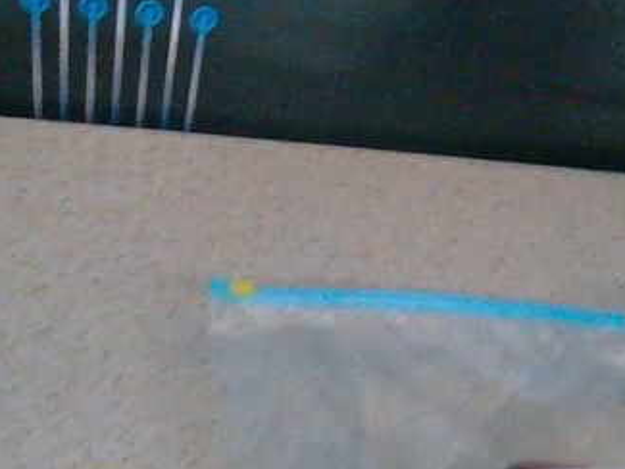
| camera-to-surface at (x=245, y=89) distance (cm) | 56.9 |
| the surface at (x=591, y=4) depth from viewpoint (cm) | 57.2 |
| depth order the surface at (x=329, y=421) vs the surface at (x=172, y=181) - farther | surface at (x=172, y=181) |
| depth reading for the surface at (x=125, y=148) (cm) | 54.2 |
